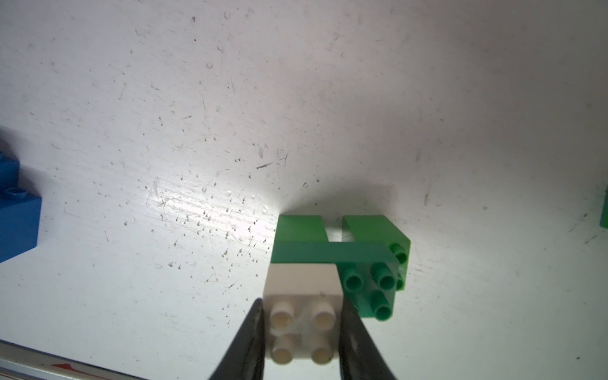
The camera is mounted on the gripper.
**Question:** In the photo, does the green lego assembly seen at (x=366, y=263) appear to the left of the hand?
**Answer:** no

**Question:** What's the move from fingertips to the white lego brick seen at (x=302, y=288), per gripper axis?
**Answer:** 0.0 inches left / 0.8 inches up / 0.2 inches back

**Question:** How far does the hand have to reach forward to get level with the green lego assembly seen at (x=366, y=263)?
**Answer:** approximately 0.7 inches

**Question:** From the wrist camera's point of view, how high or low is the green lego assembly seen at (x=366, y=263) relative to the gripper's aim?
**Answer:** 0.3 inches up

